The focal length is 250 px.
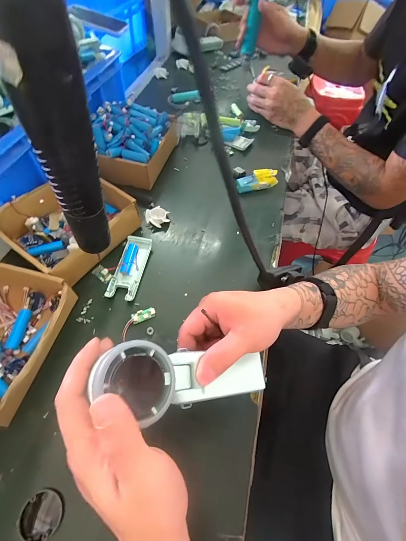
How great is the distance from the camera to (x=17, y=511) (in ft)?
0.794

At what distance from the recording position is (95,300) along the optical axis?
1.185 ft

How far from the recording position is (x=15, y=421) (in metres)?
0.281

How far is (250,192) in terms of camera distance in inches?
19.25

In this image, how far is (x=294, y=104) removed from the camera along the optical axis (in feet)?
1.969

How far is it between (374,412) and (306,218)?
1.831ft

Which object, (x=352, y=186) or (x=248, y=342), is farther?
(x=352, y=186)

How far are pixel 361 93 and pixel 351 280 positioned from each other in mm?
1888

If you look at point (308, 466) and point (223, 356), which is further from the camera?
point (308, 466)

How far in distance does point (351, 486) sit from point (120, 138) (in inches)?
23.44

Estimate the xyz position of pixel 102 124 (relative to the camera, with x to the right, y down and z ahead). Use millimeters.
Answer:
(-168, -245, 423)

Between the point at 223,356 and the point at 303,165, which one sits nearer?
the point at 223,356

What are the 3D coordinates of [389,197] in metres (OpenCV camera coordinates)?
(0.415, -0.162, 0.563)

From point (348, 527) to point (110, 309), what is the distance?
17.96 inches

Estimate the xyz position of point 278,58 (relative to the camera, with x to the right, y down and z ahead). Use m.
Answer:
(0.246, -0.689, 0.823)

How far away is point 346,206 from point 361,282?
0.461 meters

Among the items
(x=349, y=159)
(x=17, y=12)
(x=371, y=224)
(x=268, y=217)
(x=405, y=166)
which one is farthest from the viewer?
(x=371, y=224)

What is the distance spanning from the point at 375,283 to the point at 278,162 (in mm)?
331

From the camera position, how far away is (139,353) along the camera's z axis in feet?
0.614

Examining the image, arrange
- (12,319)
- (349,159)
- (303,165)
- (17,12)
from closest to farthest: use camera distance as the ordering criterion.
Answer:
(17,12), (12,319), (349,159), (303,165)

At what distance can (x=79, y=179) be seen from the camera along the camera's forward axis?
18.0 centimetres

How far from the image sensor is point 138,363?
7.28 inches

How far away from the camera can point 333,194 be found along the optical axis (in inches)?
29.37
